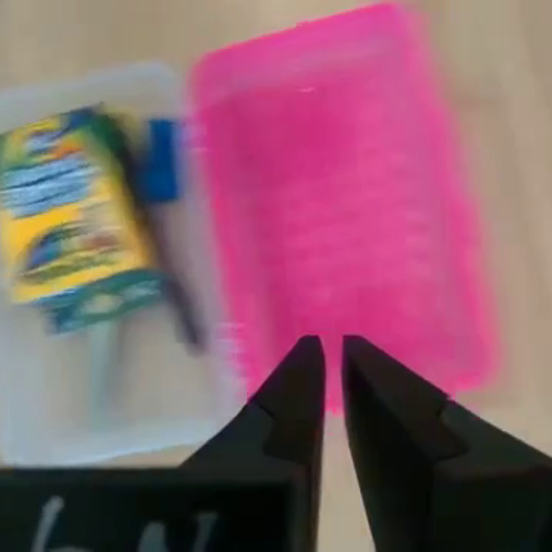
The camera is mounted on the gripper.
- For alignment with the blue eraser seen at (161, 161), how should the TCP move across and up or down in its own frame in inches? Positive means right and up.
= [-3.3, 0.5]
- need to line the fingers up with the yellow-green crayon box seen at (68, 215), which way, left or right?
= left
